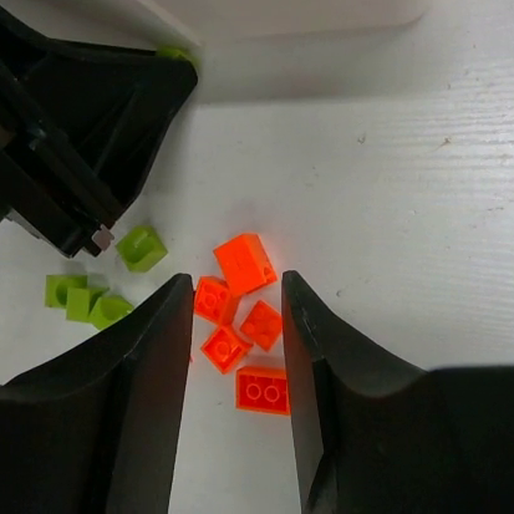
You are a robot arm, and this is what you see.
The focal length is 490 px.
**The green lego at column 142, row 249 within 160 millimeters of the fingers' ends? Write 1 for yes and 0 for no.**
1

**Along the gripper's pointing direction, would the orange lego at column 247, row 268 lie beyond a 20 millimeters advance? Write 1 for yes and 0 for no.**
1

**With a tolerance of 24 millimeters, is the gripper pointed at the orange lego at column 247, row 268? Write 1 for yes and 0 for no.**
0

